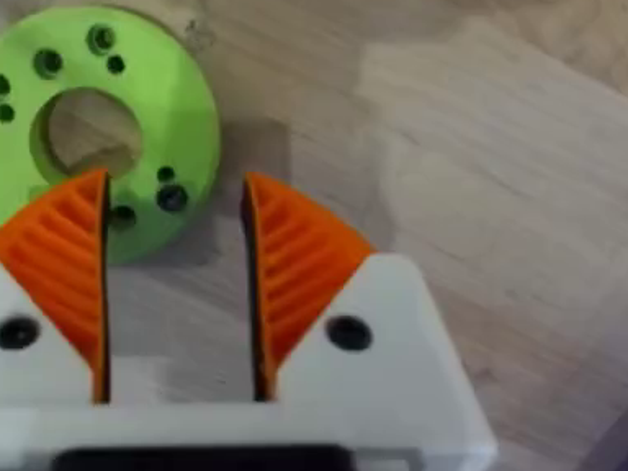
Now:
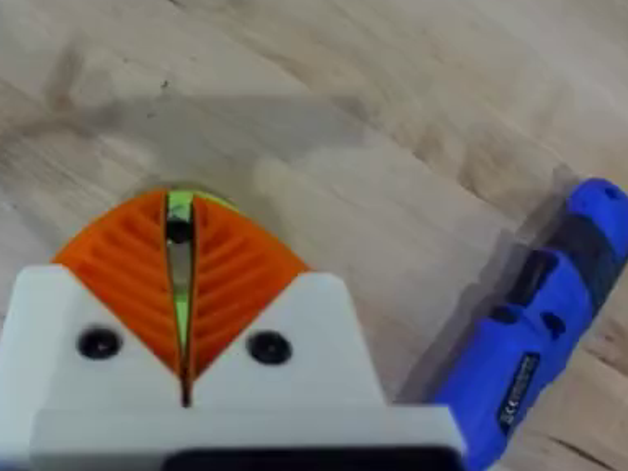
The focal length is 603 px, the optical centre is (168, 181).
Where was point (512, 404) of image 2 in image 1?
out of view
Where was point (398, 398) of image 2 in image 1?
[590, 467]
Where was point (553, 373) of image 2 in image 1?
out of view
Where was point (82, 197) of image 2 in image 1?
hidden
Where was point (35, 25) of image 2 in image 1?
out of view
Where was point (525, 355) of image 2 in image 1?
out of view
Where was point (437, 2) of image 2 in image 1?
out of view
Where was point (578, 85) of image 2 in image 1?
out of view
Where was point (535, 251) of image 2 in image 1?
out of view
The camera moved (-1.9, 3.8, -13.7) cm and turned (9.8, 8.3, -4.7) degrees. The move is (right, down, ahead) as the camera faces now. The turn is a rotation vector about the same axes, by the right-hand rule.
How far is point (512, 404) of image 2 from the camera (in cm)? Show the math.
Same point in image 1: out of view, so can't triangulate
Estimated depth ≈ 35.7 cm
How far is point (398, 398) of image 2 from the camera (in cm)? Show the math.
Same point in image 1: (590, 467)
Lens distortion: small
With the camera's turn undone = (590, 467) rotated by (-9.8, -8.3, 4.7) degrees = (478, 605)
Parallax in y = 605 - 398 = 207 px
Pixels from centre = 605 - 181 = 424 px
Depth = (focal length × move down - pixels from centre × move ahead) / parallax = (603 × 3.8 - 424 × (-13.7)) / 207 = (2291.4 - (-5808.8)) / 207 = 8100.2 / 207 = 39.1 cm
